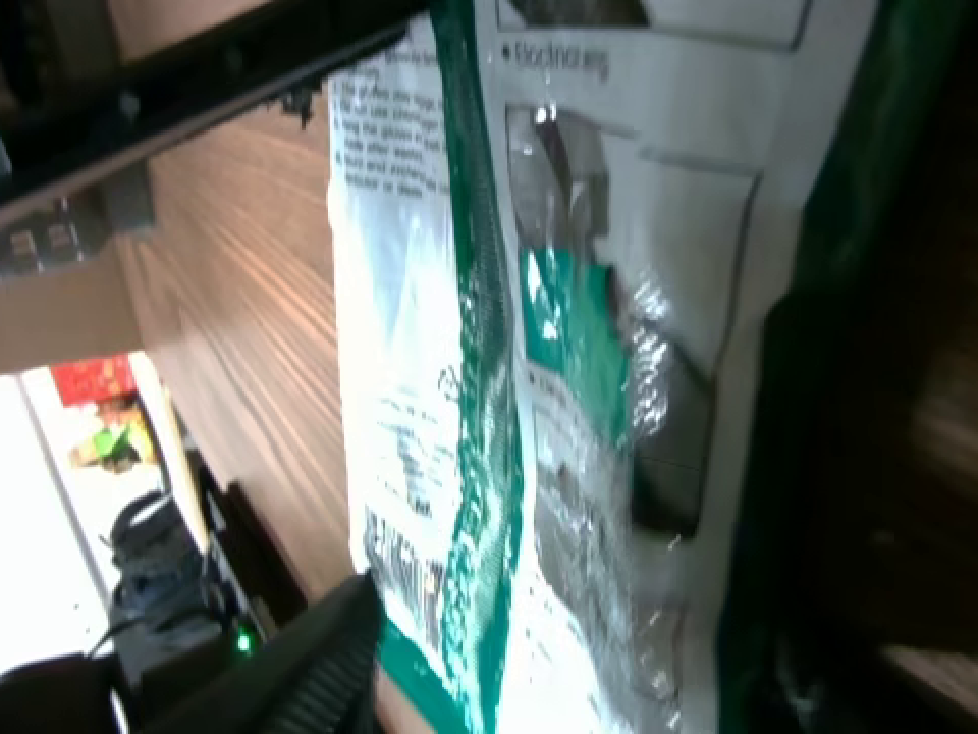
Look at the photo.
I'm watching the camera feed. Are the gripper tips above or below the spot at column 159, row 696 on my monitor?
above
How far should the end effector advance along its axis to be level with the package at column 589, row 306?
0.3 in
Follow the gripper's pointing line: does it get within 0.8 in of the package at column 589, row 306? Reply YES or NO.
NO
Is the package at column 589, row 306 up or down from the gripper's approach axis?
up
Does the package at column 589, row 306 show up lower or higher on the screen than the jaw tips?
higher
